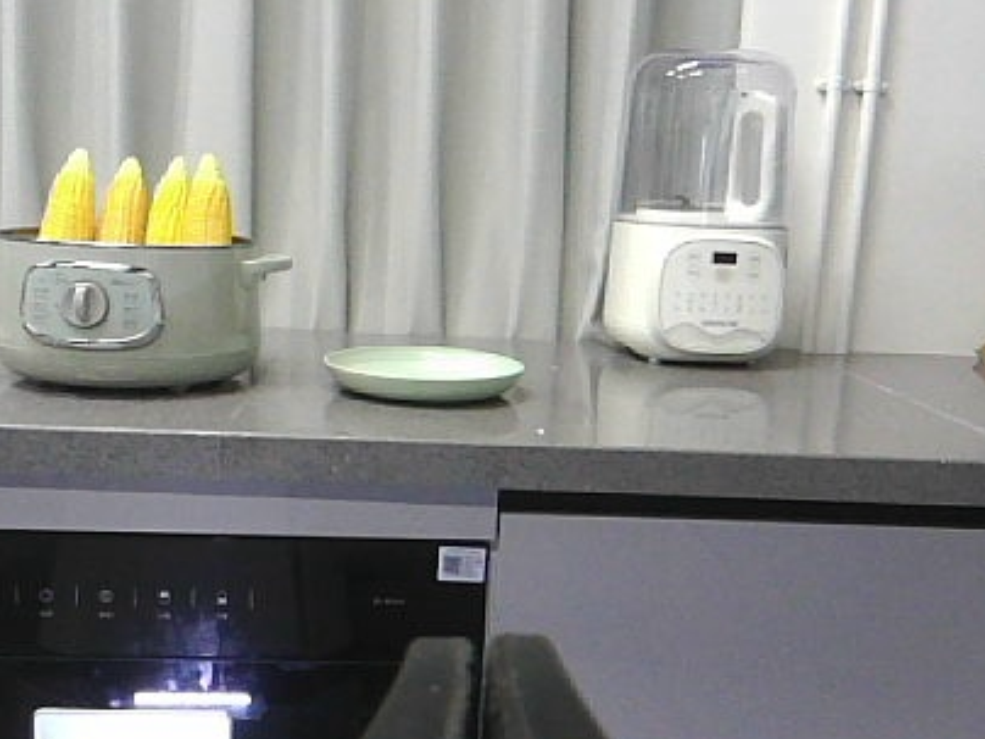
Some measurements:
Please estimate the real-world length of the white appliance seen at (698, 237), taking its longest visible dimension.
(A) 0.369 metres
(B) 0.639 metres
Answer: (A)
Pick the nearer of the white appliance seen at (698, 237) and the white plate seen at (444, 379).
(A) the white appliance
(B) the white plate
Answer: (B)
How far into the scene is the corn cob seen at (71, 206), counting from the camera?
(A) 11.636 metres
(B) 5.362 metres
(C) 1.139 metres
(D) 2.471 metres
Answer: (C)
